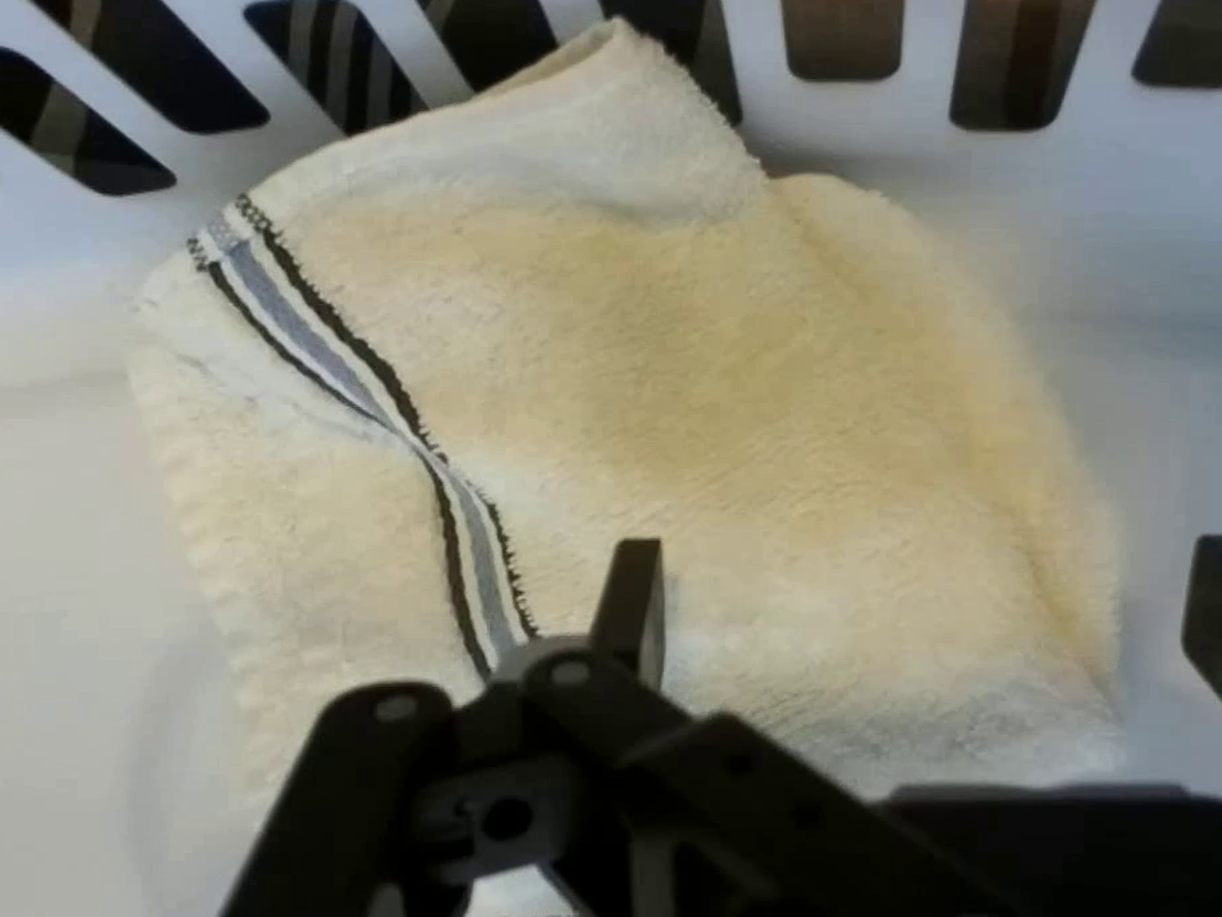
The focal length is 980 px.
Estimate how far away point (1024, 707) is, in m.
0.184
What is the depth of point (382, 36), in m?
0.179
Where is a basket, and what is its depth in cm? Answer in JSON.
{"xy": [1158, 249], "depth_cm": 21.1}
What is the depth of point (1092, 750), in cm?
18.8
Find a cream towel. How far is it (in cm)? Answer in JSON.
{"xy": [716, 396], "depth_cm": 18.6}
